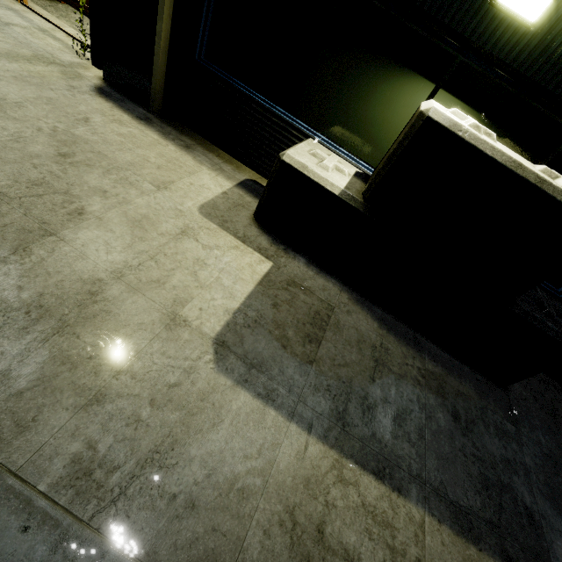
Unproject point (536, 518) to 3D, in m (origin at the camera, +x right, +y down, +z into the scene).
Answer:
(2.32, 2.16, 2.56)

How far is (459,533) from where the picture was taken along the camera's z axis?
7.17 feet

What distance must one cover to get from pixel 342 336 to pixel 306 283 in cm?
75

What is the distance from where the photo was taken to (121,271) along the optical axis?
2432mm

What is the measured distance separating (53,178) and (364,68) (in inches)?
145

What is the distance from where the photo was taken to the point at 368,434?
2408mm

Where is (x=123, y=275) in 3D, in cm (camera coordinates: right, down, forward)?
(-136, -5, 242)

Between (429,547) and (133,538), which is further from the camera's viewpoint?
(429,547)

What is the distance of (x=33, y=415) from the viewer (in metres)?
1.61

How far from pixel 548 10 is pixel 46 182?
16.1 ft

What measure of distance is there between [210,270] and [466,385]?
3272mm

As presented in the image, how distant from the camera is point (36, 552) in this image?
51.1 inches

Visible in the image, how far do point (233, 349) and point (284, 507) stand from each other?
1.13 m

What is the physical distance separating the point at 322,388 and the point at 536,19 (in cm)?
387

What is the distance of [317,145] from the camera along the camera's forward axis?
364 cm

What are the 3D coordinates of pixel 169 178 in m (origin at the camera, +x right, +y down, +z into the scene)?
(-1.41, -1.29, 3.54)

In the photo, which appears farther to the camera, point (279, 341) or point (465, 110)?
point (465, 110)

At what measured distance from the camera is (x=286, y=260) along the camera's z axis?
136 inches

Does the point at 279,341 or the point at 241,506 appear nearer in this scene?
the point at 241,506

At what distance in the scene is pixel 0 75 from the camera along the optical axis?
11.4 ft

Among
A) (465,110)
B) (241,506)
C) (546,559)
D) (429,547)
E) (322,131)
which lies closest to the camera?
(241,506)

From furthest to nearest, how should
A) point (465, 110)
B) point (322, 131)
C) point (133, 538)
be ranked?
point (322, 131), point (465, 110), point (133, 538)

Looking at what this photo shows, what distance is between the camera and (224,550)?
5.18 ft
